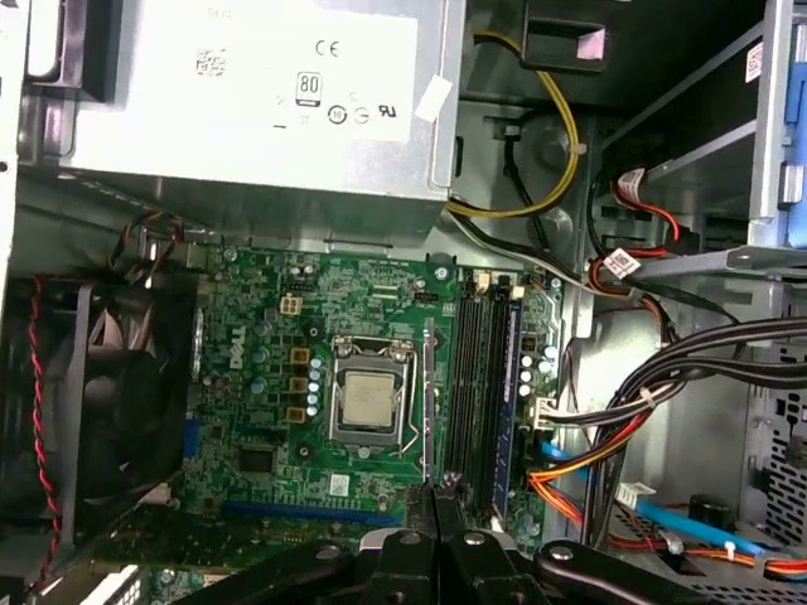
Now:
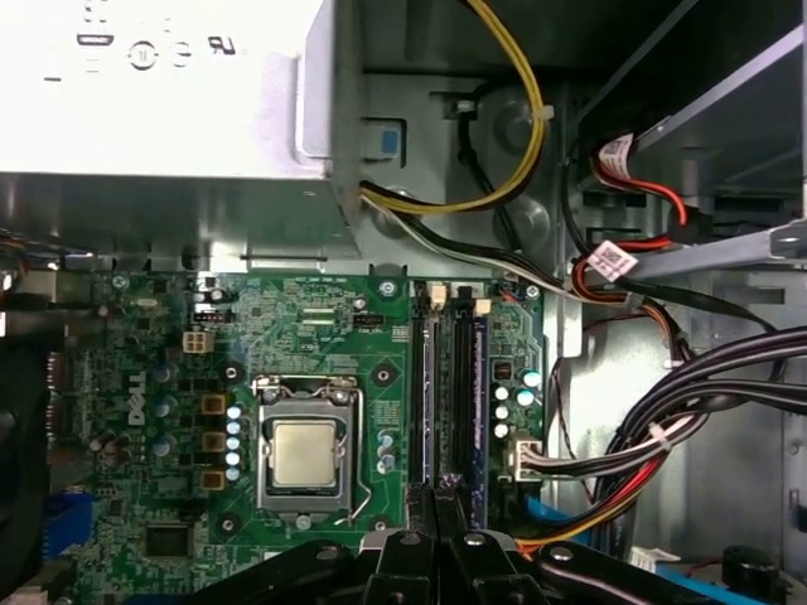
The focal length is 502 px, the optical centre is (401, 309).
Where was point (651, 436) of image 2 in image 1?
[641, 397]
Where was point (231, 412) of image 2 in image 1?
[313, 363]
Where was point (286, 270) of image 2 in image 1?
[359, 253]
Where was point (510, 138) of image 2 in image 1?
[545, 157]
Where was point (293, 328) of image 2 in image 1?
[364, 300]
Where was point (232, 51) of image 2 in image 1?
[394, 115]
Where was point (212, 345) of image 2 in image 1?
[300, 309]
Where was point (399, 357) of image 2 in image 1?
[446, 328]
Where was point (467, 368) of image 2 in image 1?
[500, 340]
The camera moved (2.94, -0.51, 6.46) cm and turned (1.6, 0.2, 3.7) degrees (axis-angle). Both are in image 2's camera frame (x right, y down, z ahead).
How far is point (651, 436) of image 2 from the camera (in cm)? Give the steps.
In image 1: (641, 397)
Lens distortion: small
Without the rotation = (641, 397) rotated by (-1.6, -0.2, -3.7) degrees = (646, 396)
Parallax in y = 396 - 436 = -40 px
Pixels from centre = 396 - 309 = 87 px
Depth = (focal length × move down - pixels from centre × move ahead) / parallax = (502 × (-0.51) - 87 × 6.46) / (-40) = (-256.02 - 562.02) / (-40) = -818.04 / (-40) = 20.5 cm
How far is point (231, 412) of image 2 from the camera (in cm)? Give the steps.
In image 1: (313, 363)
Lens distortion: small
Without the rotation = (313, 363) rotated by (-1.6, -0.2, -3.7) degrees = (315, 383)
Parallax in x = 315 - 231 = 84 px
Pixels from centre = 315 - 401 = -86 px
Depth = (focal length × move right - pixels from centre × move ahead) / parallax = (502 × 2.94 - (-86) × 6.46) / 84 = (1475.88 - (-555.56)) / 84 = 2031.44 / 84 = 24.2 cm
